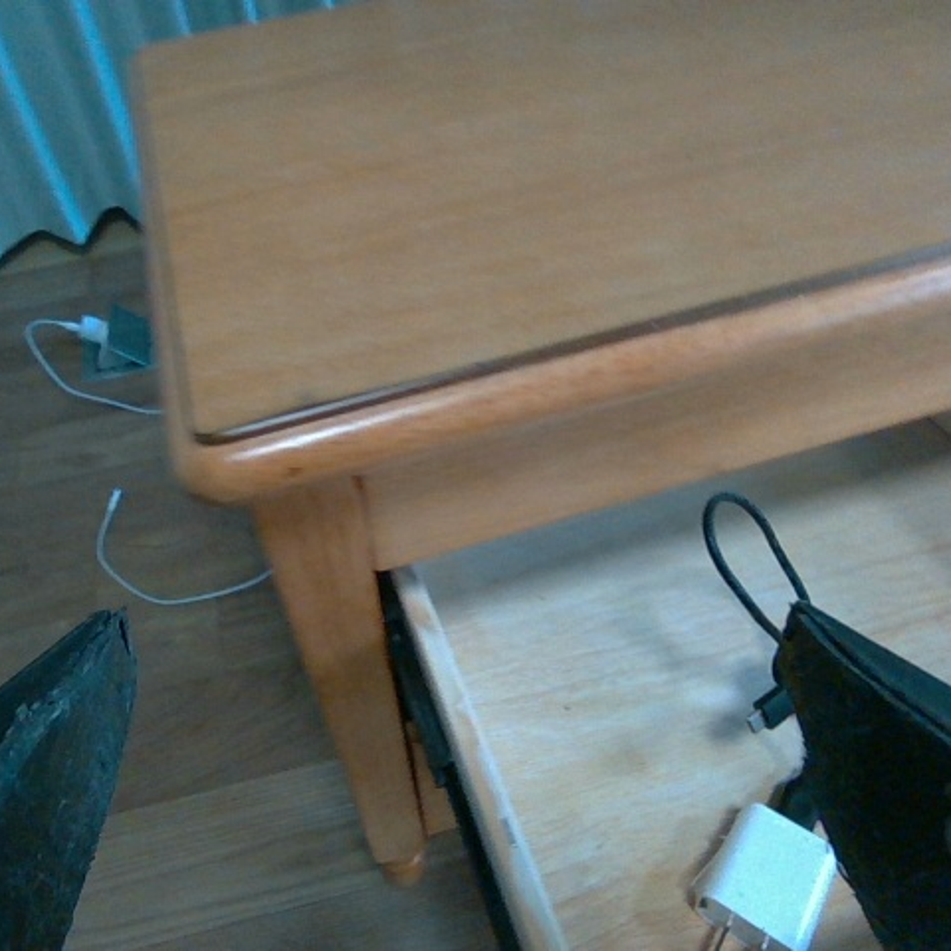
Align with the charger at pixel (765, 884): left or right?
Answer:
right
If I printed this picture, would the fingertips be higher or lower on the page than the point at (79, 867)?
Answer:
higher
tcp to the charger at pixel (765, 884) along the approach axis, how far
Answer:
0.105 m
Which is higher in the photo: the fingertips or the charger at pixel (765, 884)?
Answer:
the fingertips
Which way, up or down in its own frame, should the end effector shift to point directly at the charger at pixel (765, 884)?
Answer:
down
